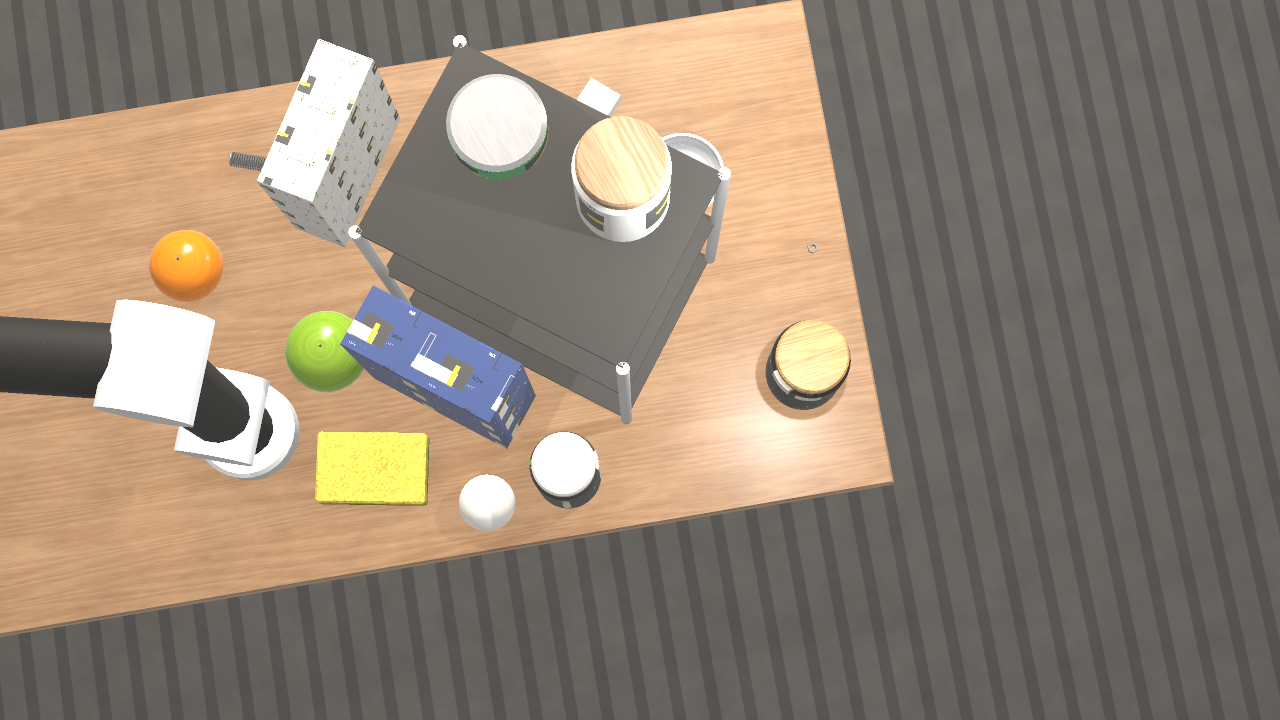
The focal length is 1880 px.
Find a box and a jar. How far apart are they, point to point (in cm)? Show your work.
Box: at (440, 366), depth ≈ 171.9 cm
Jar: at (807, 364), depth ≈ 182.4 cm
Offset in the image plane ≈ 34.5 cm
Depth offset = 182.4 - 171.9 = 10.5 cm
Distance = sqrt(offset in the image plane^2 + depth offset^2) = sqrt(34.5^2 + 10.5^2) = 36.1 cm
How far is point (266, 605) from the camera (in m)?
2.547
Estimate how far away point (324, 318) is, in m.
1.883
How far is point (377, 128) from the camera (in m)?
1.901
